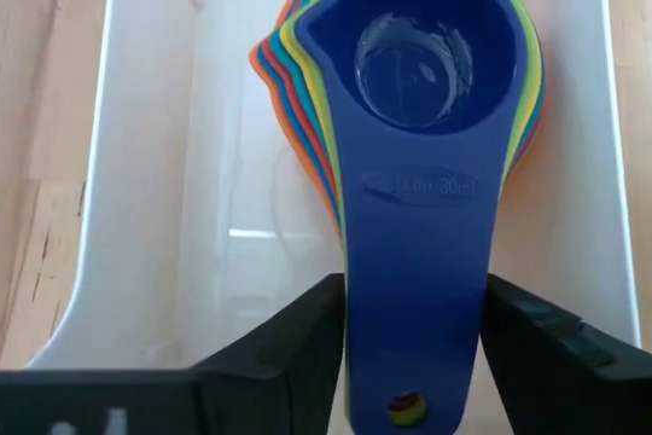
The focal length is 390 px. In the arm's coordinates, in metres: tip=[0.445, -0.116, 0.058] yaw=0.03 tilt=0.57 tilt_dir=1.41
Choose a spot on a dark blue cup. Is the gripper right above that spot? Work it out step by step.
Dark blue cup: pixel (417, 73)
Going straight down, the gripper lands at: (416, 287)
Gap right in the picture: about 0.001 m
Gap up in the picture: about 0.061 m
Picture right, in the arm's axes = (cos(yaw), sin(yaw)) = (cos(0.03), sin(0.03)) = (1.000, 0.030)
Picture up, in the arm's axes = (-sin(yaw), cos(yaw)) = (-0.030, 1.000)
Move = gap right * picture right + gap up * picture up = 0.001 * (1.000, 0.030) + 0.061 * (-0.030, 1.000) = (-0.001, 0.061) m
Target = tip + move = (0.445, -0.116) + (-0.001, 0.061) = (0.444, -0.055) m
Distance to move = sqrt((-0.001)^2 + 0.061^2) = 0.061 m
Lined up (within 0.02 m)? 0.061 >= 0.02, so no
